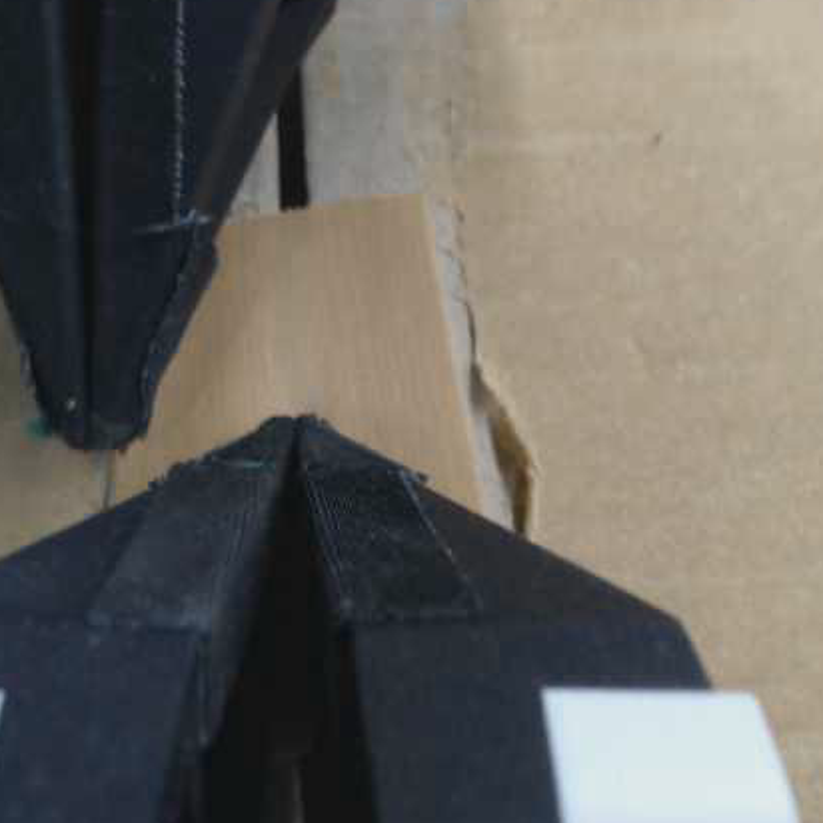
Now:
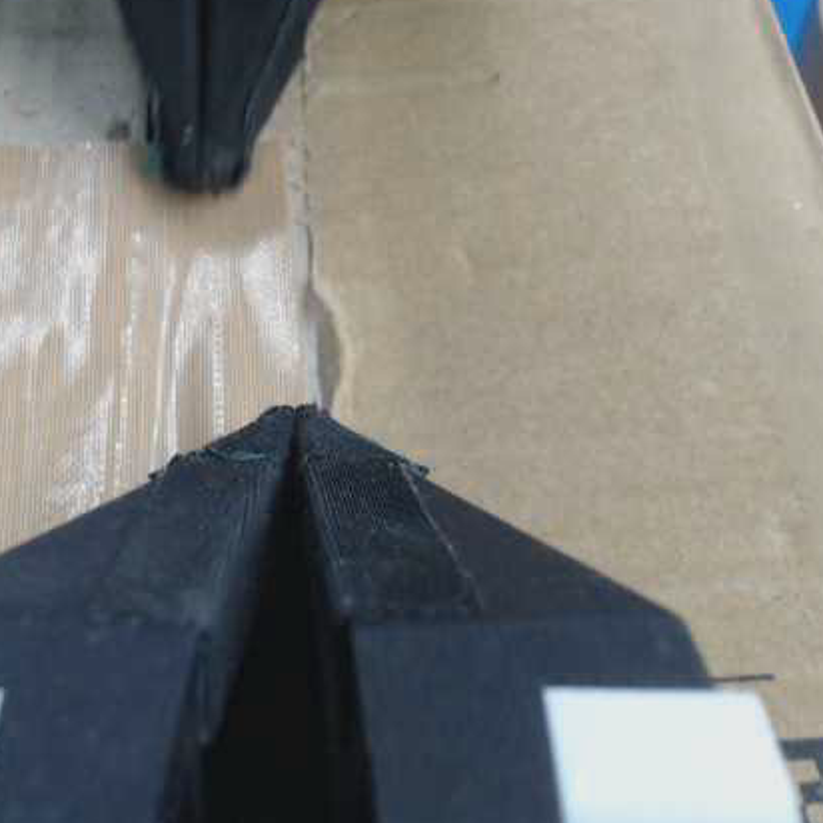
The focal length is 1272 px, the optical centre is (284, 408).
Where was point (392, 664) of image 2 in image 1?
on the gripper
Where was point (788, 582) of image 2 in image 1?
out of view
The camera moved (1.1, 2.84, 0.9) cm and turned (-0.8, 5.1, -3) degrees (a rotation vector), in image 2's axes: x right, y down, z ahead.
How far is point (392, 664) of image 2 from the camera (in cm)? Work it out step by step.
Match in image 1: it moves with the camera, so can't triangulate
Depth by eye ≈ 7.1 cm
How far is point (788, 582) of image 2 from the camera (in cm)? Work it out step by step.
Match in image 1: out of view, so can't triangulate
Depth by eye ≈ 13.5 cm
